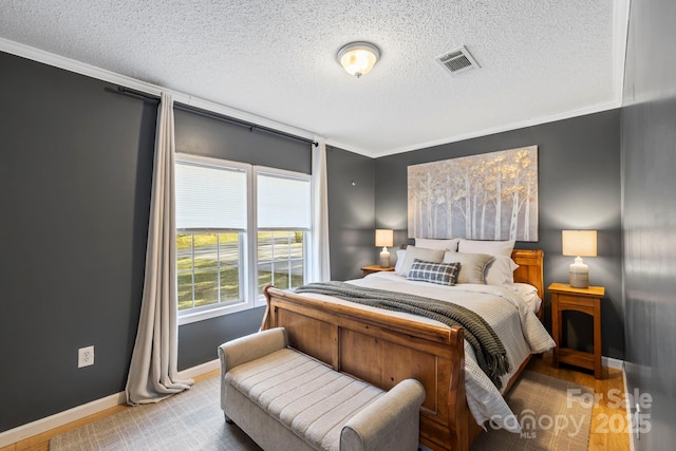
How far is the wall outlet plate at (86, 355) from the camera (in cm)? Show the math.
Opposite edges: (86, 346), (86, 367)
Real size ≈ 15.1 cm
Apparent size = 367 - 346 = 21 px
Focal length ≈ 300 px
Depth = focal length · real size / apparent size = 300 · 15.1 / 21 = 215.7 cm
